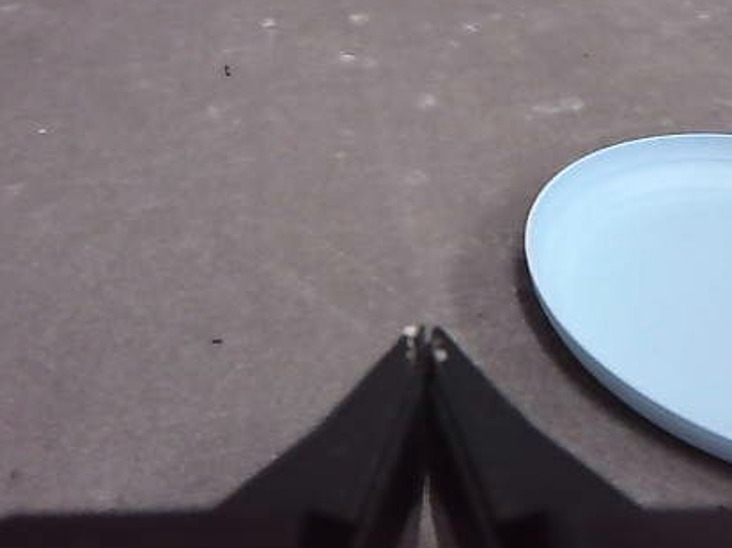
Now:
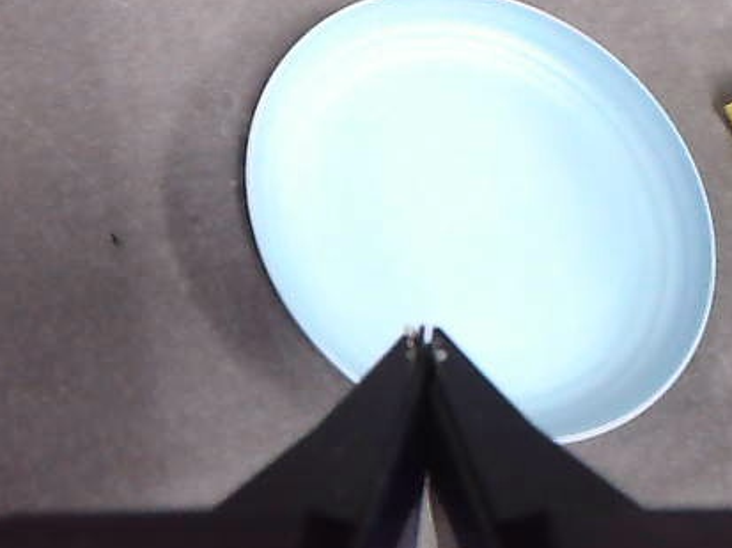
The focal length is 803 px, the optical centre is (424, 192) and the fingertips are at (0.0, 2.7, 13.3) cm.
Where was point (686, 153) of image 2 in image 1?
out of view
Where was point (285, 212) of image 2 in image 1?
[567, 305]
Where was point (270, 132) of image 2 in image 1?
[542, 243]
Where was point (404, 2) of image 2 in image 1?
[655, 147]
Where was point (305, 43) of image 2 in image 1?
[561, 178]
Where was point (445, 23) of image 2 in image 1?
[698, 164]
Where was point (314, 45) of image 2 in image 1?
[570, 179]
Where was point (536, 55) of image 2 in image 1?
out of view
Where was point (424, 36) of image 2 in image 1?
[678, 174]
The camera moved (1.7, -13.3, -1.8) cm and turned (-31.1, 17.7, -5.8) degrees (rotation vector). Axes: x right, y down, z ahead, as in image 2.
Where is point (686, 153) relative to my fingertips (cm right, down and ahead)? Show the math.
Same point in image 1: out of view, so can't triangulate
Depth ≈ 36.9 cm
Right of the camera = (x - centre x) × depth / focal length = (686 - 424) × 36.9 / 803 = 12.0 cm
Down from the camera = (y - centre y) × depth / focal length = (153 - 192) × 36.9 / 803 = -1.8 cm
Offset = (right, down, depth) - fingertips = (12.0, -1.8, 36.9) - (0.0, 2.7, 13.3) = (12.0, -4.5, 23.6) cm
Between the fingers? no
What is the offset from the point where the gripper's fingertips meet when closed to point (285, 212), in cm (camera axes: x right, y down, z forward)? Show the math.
Same point in image 1: (567, 305)
Lens distortion: small
Without the rotation = (567, 305) rotated by (31.1, -17.7, 5.8) degrees = (323, -151)
Disparity in y = -151 - 212 = -363 px
Pixels from centre = -151 - 192 = -343 px
Depth = (focal length × move down - pixels from centre × move ahead) / disparity = (803 × (-13.3) - (-343) × (-1.8)) / (-363) = (-10679.9 - 617.4) / (-363) = -11297.3 / (-363) = 31.1 cm
Right of the camera = (x - centre x) × depth / focal length = (285 - 424) × 31.1 / 803 = -5.4 cm
Down from the camera = (y - centre y) × depth / focal length = (212 - 192) × 31.1 / 803 = 0.8 cm
Offset = (right, down, depth) - fingertips = (-5.4, 0.8, 31.1) - (0.0, 2.7, 13.3) = (-5.4, -1.9, 17.8) cm
Between the fingers? no
